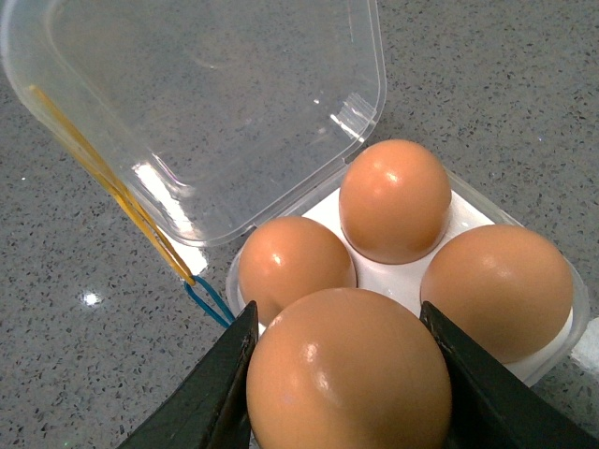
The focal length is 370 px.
What's the camera depth reading for the egg at pixel [348, 373] in centimeters? Just the number. -> 6.4
Which is farther out, the spot at [480, 111] or the spot at [420, 181]? -> spot at [480, 111]
I need to know if the box at pixel [398, 275] is closer than 30 cm to the camera. (yes/no) -> yes
The spot at [429, 351] — depth in centimeters? Just the number. -> 7.0
Give the depth of the spot at [66, 138] relative to the camera. Report lengths in centimeters. Just the number. -> 9.4
